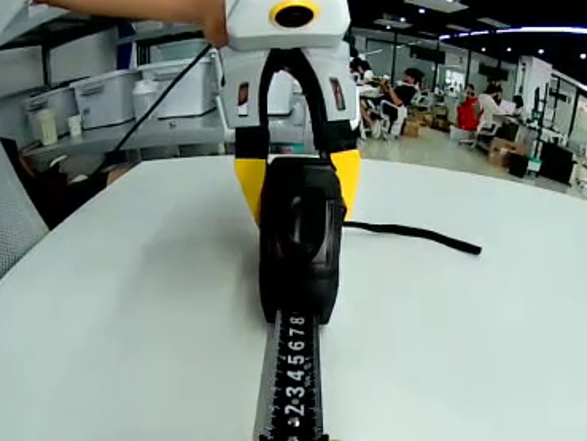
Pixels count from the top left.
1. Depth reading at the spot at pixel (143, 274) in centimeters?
approx. 24.0 cm
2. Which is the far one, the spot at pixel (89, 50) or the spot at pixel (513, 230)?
the spot at pixel (89, 50)
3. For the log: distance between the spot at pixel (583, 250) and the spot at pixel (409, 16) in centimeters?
approx. 623.0 cm
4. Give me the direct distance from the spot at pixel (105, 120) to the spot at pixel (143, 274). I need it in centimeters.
approx. 131.5 cm
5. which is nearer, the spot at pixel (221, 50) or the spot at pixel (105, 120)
the spot at pixel (221, 50)
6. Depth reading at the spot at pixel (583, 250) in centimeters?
approx. 31.7 cm
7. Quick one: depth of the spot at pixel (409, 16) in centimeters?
approx. 499.7 cm
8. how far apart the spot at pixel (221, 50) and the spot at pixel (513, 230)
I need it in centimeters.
approx. 36.1 cm
